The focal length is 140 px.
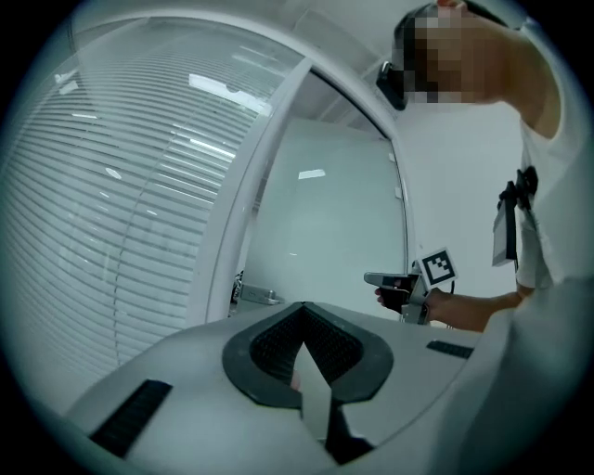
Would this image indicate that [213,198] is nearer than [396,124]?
Yes

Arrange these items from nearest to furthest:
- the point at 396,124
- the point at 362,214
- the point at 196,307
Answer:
the point at 196,307
the point at 362,214
the point at 396,124

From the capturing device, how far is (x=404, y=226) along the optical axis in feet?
2.40

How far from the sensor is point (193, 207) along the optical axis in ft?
0.75

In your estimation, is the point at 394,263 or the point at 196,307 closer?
the point at 196,307

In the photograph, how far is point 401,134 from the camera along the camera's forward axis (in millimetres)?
1042

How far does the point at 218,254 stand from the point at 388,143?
135.1 centimetres

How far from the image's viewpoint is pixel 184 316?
19.3 centimetres

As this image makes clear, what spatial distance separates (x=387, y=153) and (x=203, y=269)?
1.24 m

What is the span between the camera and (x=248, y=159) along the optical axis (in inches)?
11.37

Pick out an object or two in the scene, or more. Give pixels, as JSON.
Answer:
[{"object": "handle", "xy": [256, 295]}]

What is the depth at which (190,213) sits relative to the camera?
0.23m

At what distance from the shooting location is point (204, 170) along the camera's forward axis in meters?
0.24

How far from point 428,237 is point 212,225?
120.8 cm

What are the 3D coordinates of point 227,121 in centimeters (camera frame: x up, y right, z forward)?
(29.1, -17.8, 27.6)

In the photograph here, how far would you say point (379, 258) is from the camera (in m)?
0.61

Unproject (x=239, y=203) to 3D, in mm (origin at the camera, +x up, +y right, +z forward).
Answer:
(68, -121, 275)

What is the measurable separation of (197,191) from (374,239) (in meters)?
0.69
